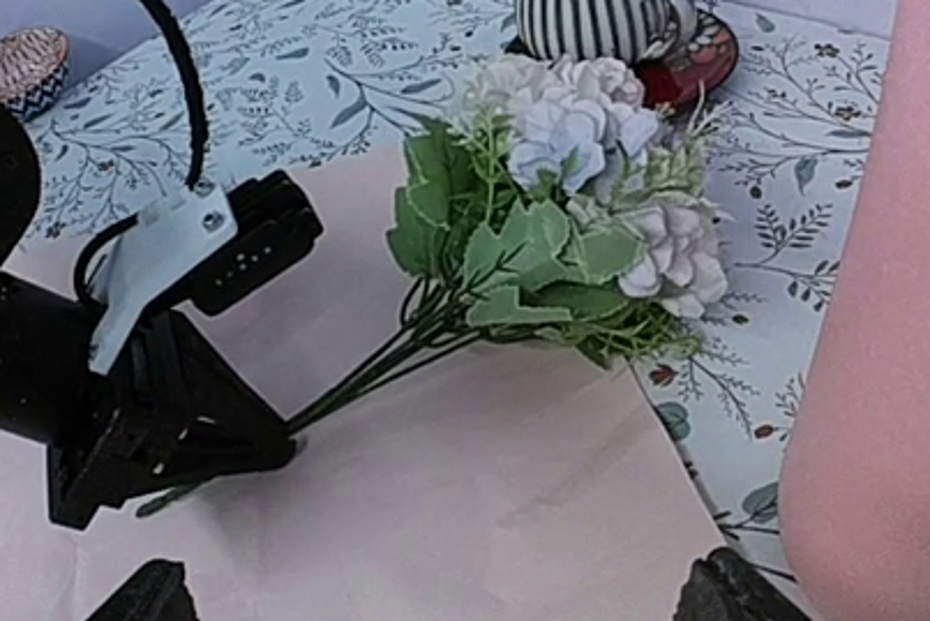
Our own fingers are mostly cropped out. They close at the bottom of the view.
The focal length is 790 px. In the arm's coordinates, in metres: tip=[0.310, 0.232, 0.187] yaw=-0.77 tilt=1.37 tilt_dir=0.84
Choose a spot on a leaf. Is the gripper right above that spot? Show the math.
Leaf: pixel (499, 310)
Spot straight below the gripper: below the image
Gap right in the image ≈ -0.001 m
Gap up in the image ≈ 0.185 m
Image right, in the arm's axes = (cos(yaw), sin(yaw)) = (cos(-0.77), sin(-0.77)) = (0.718, -0.696)
Image up, in the arm's axes = (-sin(yaw), cos(yaw)) = (0.696, 0.718)
Move = gap right × image right + gap up × image up = -0.001 × (0.718, -0.696) + 0.185 × (0.696, 0.718) = (0.128, 0.134) m
Goal = tip + move = (0.310, 0.232) + (0.128, 0.134) = (0.438, 0.366) m
Distance to move = √(0.128² + 0.134²) = 0.185 m
Lined up (within 0.02 m)? 0.185 ≥ 0.02, so no
